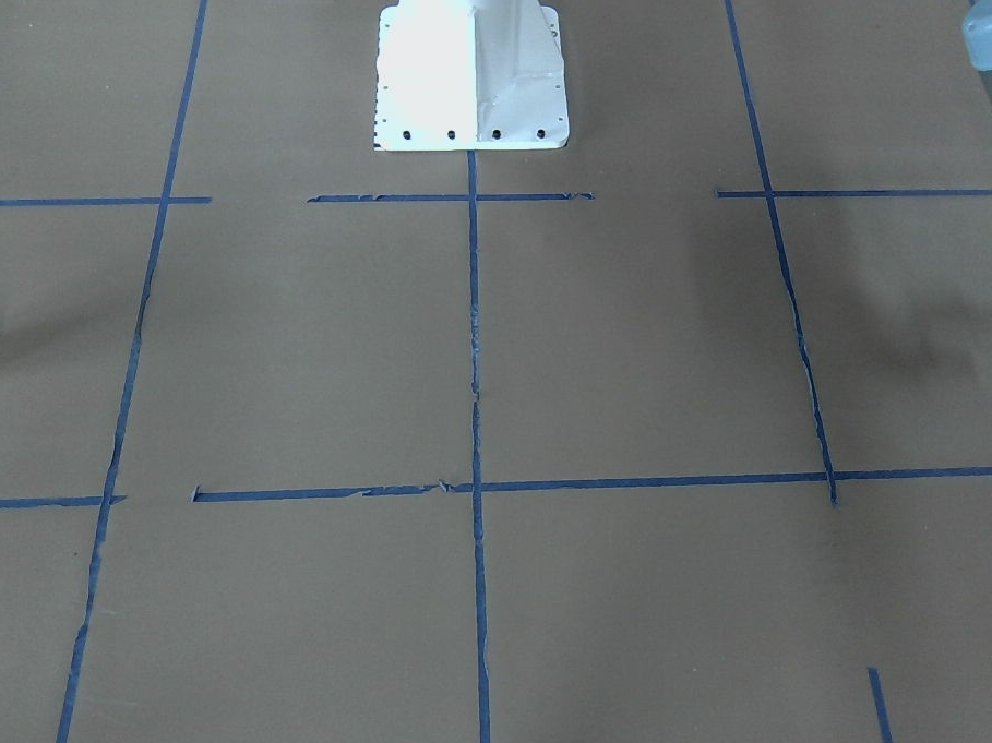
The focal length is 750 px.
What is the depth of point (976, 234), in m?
1.02
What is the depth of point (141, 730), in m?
0.72
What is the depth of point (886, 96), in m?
1.11
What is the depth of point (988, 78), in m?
0.76
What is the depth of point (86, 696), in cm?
73.1
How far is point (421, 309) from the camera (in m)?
0.93
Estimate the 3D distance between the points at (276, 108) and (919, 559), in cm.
99.3
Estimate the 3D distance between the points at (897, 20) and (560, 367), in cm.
82.2
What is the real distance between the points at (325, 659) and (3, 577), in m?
0.35
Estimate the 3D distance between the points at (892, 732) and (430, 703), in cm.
46.0
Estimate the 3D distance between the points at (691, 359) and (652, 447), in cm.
12.8
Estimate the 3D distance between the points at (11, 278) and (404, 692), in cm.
69.0
